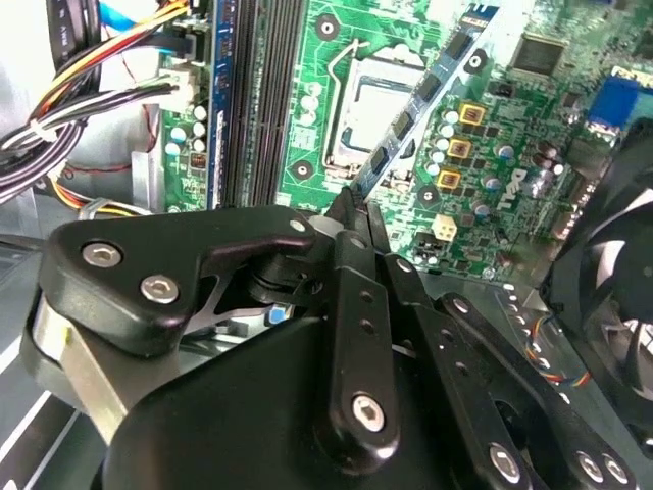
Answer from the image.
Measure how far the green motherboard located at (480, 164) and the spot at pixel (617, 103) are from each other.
6.8 cm
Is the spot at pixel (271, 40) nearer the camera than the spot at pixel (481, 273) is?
Yep
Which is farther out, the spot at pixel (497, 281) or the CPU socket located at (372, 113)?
The spot at pixel (497, 281)
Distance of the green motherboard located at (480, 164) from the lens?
22.6 cm
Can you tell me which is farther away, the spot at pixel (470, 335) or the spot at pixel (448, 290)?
The spot at pixel (448, 290)
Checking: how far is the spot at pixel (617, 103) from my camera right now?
19.4 cm
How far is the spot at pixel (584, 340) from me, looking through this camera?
17.5 cm
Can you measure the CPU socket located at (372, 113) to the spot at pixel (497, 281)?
14.1 cm
